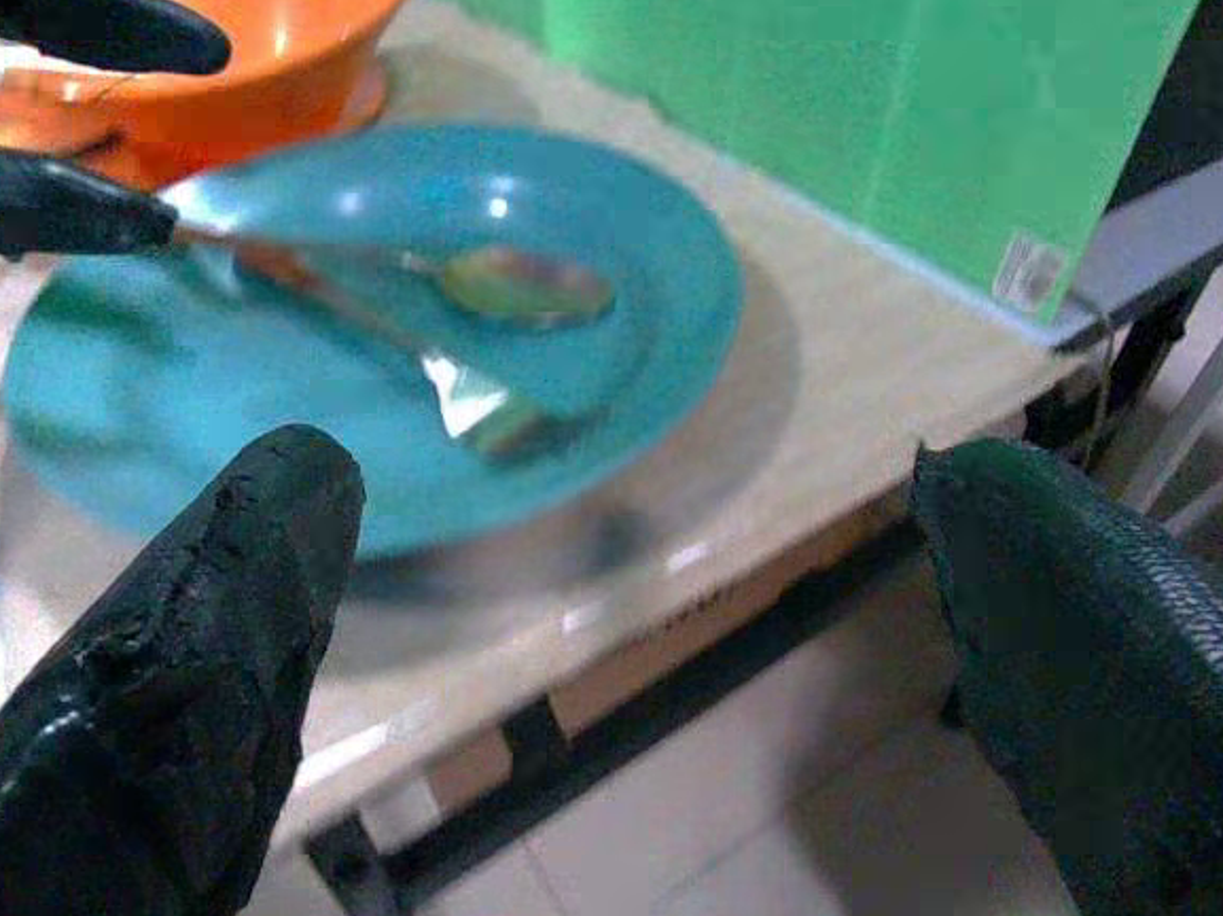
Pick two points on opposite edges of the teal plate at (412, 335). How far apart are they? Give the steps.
Real span: about 21.5 cm
Endpoints: (13, 426), (734, 262)
Span in the image = sqrt((734 - 13)^2 + (426 - 262)^2) = 739 px
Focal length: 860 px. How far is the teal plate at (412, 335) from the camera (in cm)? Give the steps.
Depth = focal length * real span / span in the image = 860 * 21.5 / 739 = 25.0 cm
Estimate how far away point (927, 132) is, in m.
0.289
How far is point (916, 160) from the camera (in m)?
0.298
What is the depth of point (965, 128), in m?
0.277
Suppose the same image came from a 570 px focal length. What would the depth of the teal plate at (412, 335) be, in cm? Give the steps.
Depth = focal length * real span / span in the image = 570 * 21.5 / 739 = 16.6 cm
